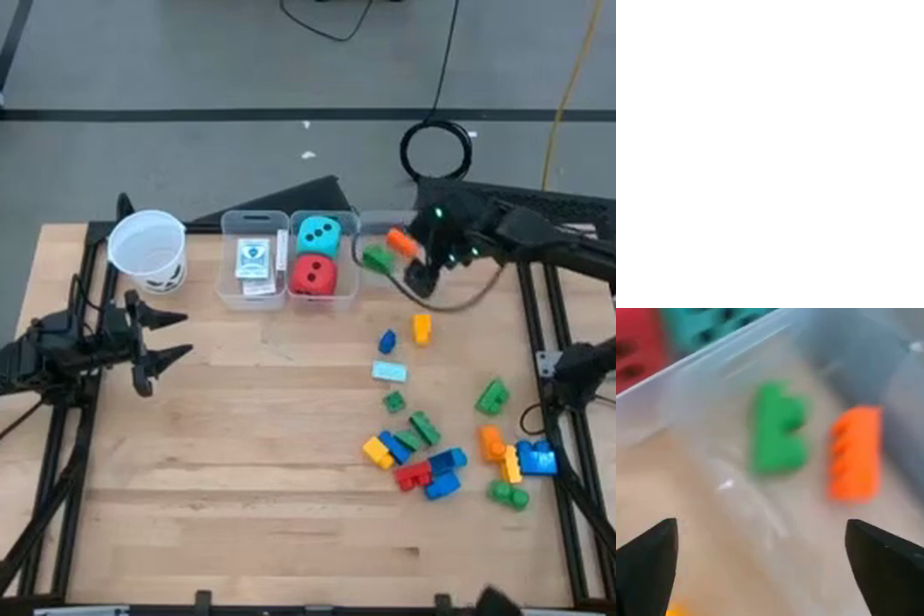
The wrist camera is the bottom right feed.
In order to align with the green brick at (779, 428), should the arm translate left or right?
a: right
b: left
a: right
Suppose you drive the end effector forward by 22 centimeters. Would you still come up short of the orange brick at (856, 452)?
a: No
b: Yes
a: No
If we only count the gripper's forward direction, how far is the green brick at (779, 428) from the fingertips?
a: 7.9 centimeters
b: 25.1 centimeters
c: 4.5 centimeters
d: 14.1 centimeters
d: 14.1 centimeters
